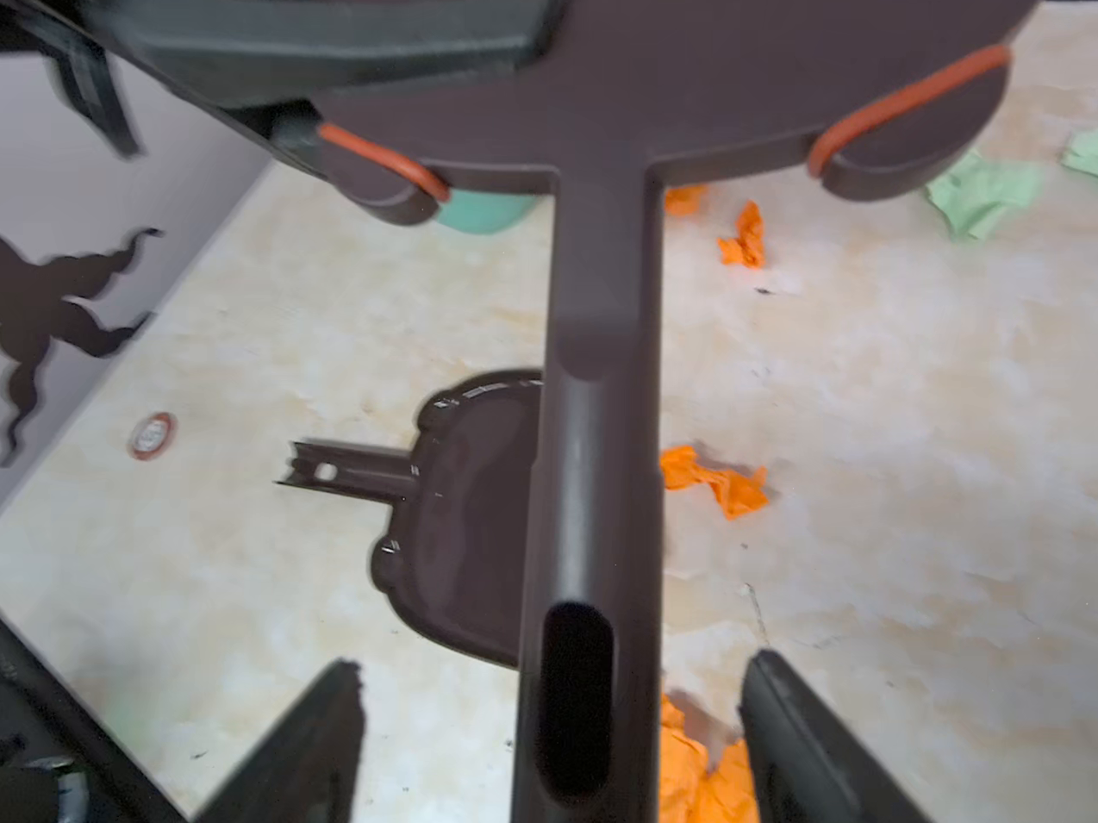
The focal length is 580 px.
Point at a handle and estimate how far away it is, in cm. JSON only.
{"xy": [589, 667], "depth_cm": 8.9}
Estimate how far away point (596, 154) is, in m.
0.101
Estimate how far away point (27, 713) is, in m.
0.387
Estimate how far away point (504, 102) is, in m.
0.108
